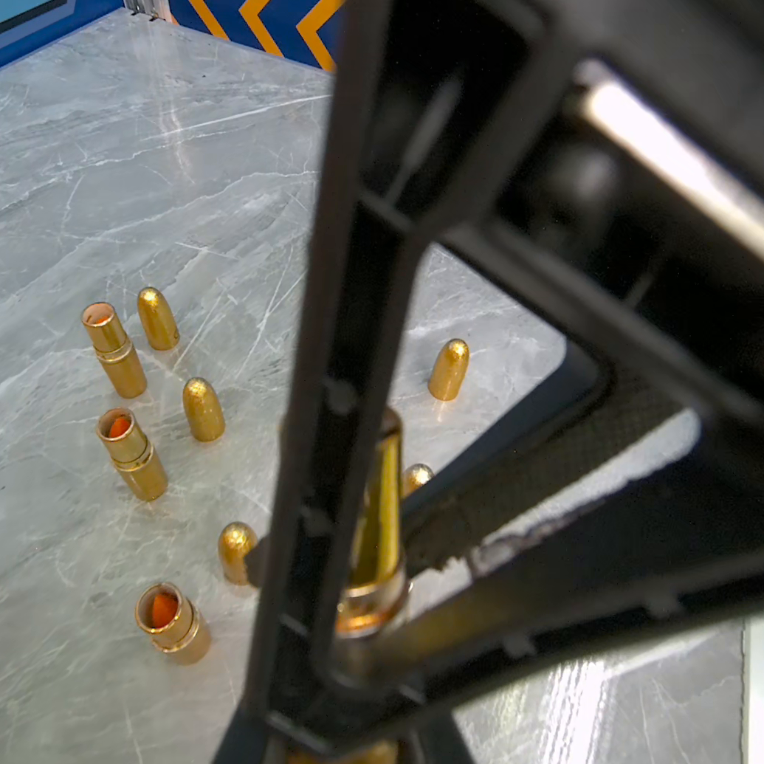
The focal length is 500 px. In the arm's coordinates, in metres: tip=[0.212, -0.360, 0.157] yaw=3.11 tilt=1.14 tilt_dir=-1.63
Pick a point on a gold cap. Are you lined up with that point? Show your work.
Gold cap: at (154, 311)
Going straight down, the gripper lands at: (324, 731)
Gap right in the picture ≈ -0.106 m
Gap up in the picture ≈ 0.190 m
Picture right, in the arm's axes = (cos(yaw), sin(yaw)) = (cos(3.11), sin(3.11)) = (-1.000, 0.032)
Picture up, in the arm's axes = (-sin(yaw), cos(yaw)) = (-0.032, -1.000)
Move = gap right × picture right + gap up × picture up = -0.106 × (-1.000, 0.032) + 0.190 × (-0.032, -1.000) = (0.100, -0.193) m
Goal = tip + move = (0.212, -0.360) + (0.100, -0.193) = (0.312, -0.553) m
Length of the move = √(0.100² + (-0.193)²) = 0.217 m
Lined up (within 0.02 m)? 0.217 ≥ 0.02, so no
